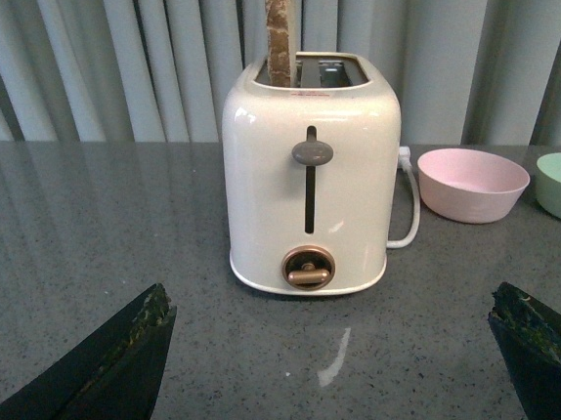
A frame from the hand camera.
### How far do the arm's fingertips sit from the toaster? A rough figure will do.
133 mm

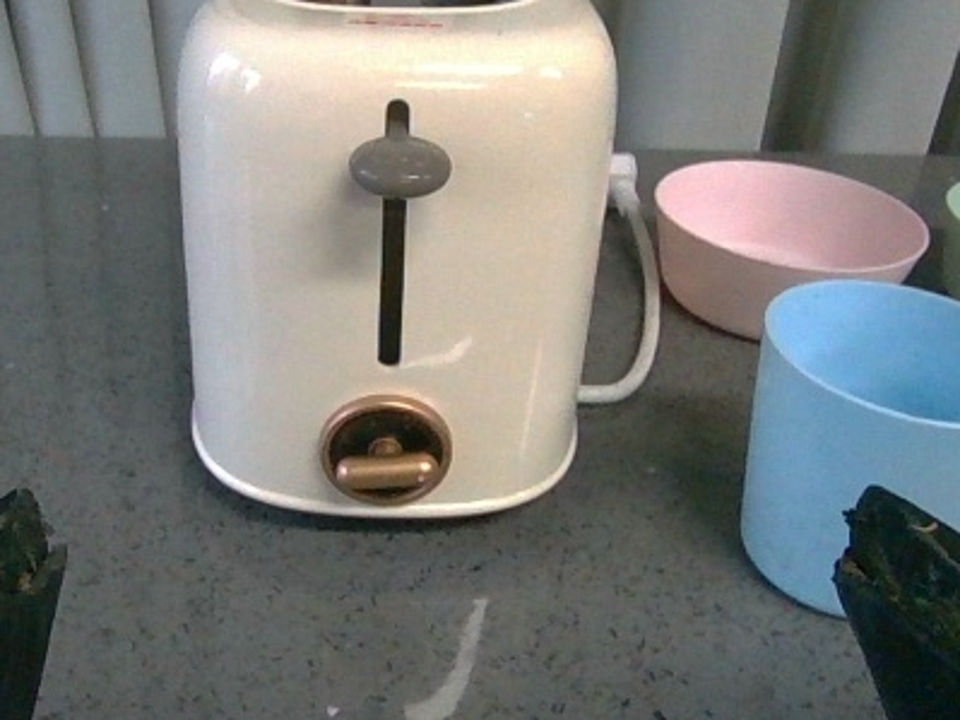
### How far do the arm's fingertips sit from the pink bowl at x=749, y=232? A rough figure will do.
439 mm

